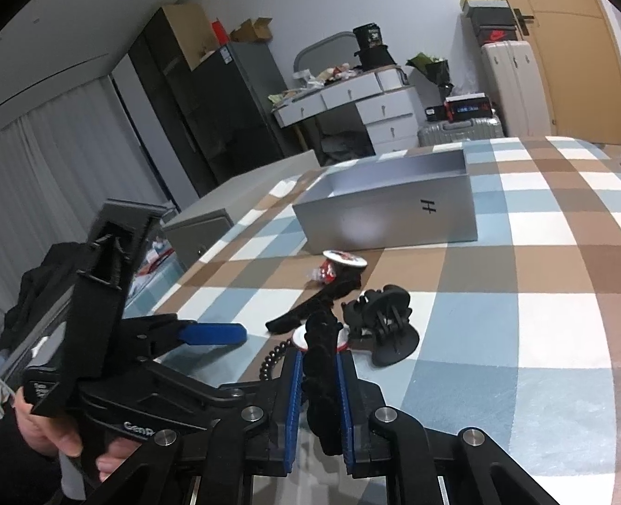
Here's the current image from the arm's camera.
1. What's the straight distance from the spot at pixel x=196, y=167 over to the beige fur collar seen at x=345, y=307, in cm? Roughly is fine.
Not visible
2. Is there a grey box in view? Answer yes or no.
Yes
3. Judging by depth only, is the spot at pixel x=237, y=299 nearer to the viewer than the spot at pixel x=237, y=217? Answer yes or no.
Yes
